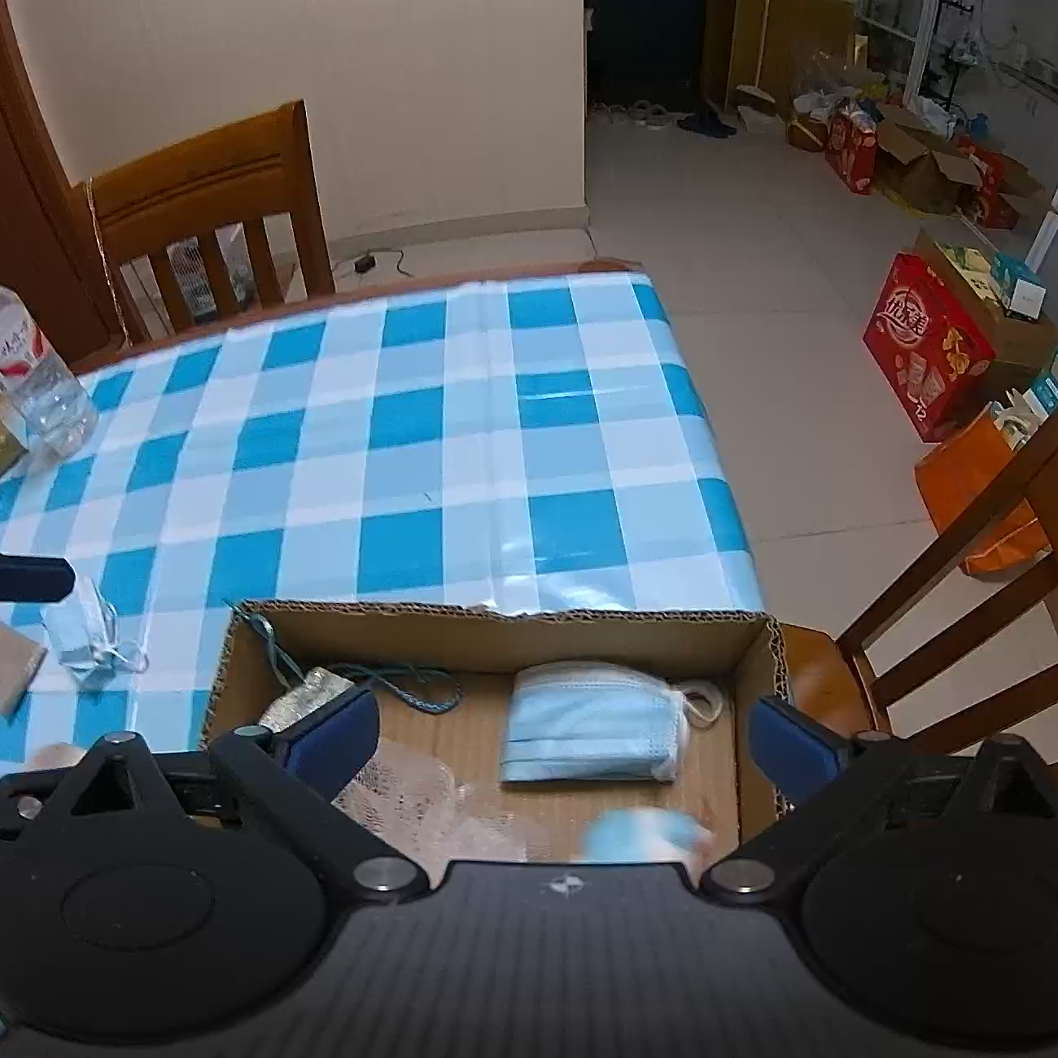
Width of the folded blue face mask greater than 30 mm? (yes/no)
yes
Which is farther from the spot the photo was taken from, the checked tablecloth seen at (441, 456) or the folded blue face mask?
checked tablecloth
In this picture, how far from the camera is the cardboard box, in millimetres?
253
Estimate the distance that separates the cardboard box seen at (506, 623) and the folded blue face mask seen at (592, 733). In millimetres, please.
61
